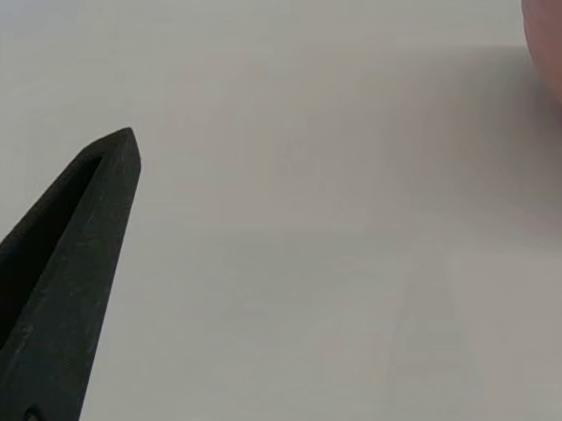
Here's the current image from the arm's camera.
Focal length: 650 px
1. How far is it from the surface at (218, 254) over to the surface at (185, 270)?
1.3cm
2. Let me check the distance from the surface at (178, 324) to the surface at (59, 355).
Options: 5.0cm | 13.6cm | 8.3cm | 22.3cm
13.6cm
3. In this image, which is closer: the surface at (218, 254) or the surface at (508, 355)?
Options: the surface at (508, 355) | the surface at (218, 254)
the surface at (508, 355)
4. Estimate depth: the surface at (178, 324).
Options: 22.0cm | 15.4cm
22.0cm
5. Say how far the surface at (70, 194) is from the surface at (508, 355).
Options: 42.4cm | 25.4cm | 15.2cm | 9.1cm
15.2cm
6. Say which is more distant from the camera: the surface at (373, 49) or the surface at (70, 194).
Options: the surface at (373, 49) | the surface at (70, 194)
the surface at (373, 49)
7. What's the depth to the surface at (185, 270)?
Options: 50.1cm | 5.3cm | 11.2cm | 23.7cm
23.7cm
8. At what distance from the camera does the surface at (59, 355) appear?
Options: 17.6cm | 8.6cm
8.6cm
